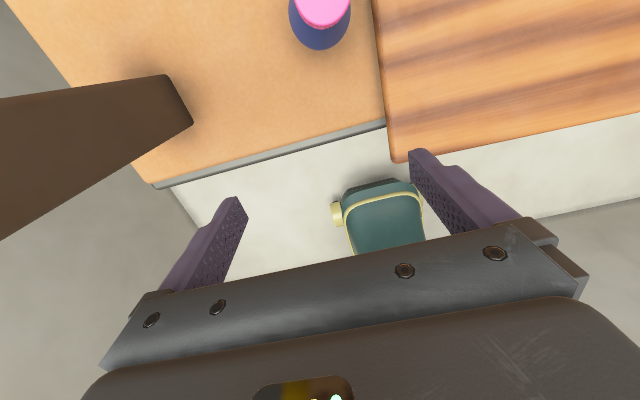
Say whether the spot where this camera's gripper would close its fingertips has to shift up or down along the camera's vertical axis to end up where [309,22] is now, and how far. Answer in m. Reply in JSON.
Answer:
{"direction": "up", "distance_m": 0.073}

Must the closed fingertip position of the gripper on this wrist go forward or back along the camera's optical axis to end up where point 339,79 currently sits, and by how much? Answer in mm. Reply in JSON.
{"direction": "forward", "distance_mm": 119}

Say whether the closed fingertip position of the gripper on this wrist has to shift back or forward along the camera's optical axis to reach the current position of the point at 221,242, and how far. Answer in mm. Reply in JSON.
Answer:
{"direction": "back", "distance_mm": 28}

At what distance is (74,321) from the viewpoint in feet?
2.38

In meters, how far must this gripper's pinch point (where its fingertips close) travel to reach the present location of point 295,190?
1.13

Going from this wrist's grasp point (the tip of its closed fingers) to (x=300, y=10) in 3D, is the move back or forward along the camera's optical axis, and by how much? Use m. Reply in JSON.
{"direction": "back", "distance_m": 0.048}

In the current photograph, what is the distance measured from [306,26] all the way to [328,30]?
1.3 cm

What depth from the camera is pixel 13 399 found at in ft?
1.89

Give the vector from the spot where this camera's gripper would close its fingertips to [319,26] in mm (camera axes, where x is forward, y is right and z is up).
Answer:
(-41, -2, 74)

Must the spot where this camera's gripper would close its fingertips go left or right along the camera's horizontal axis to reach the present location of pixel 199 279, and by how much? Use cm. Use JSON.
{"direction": "left", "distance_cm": 5.4}

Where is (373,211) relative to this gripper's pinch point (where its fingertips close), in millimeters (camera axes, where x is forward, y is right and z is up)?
(833, 224, -57)

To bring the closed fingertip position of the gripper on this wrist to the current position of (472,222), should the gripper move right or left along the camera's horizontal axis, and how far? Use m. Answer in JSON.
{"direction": "right", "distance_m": 0.052}

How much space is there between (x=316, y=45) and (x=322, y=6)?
0.210 ft

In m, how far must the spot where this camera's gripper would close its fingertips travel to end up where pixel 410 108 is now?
0.18

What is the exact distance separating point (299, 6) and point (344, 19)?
0.183 feet

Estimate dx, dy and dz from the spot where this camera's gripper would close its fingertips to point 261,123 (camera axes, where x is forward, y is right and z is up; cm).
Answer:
(14.4, -7.5, 8.9)

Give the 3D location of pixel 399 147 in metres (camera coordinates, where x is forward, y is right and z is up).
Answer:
(0.298, 0.101, 0.067)

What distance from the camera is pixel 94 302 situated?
790 mm

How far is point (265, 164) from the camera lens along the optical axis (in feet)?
3.89

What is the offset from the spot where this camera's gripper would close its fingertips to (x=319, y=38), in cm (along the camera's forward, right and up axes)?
(-0.3, -0.2, 9.5)
